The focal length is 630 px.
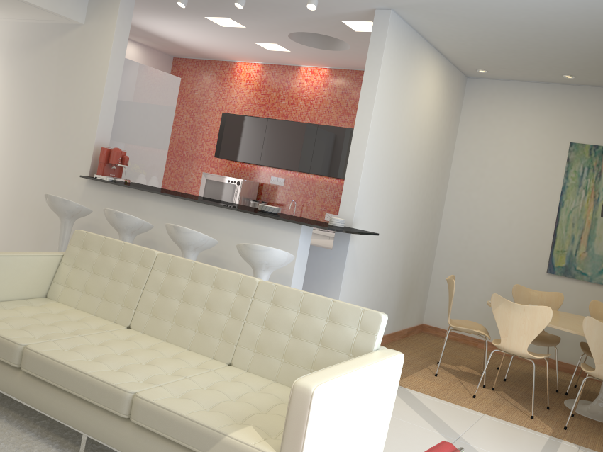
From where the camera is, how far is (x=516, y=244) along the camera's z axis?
23.8 feet

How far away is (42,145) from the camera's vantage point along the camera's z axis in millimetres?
6760

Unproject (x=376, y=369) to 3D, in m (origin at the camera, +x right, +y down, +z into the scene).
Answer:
(0.35, 0.67, 2.97)

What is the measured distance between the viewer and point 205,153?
9.62 m

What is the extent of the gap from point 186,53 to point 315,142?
9.22 ft

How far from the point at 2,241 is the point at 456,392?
5.04 meters

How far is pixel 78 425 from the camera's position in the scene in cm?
307

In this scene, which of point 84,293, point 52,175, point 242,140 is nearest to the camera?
point 84,293

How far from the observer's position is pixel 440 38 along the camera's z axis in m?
6.13

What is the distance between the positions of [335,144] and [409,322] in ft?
8.05

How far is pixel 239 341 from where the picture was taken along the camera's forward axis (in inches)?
139

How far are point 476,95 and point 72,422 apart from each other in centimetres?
606

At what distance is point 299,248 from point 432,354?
7.81 ft

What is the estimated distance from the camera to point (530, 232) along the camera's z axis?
718 centimetres

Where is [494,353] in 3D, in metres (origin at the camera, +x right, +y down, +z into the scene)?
(2.24, 1.47, 7.30)

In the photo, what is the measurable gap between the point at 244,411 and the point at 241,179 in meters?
6.00

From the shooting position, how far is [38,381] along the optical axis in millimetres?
3239

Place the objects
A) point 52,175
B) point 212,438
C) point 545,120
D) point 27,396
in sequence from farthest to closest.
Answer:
point 545,120
point 52,175
point 27,396
point 212,438

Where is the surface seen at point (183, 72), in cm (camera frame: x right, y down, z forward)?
(-188, -244, 992)

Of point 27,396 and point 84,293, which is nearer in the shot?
point 27,396

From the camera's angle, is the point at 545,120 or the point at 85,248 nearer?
the point at 85,248

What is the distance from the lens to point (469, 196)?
754cm

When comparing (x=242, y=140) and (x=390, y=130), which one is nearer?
(x=390, y=130)
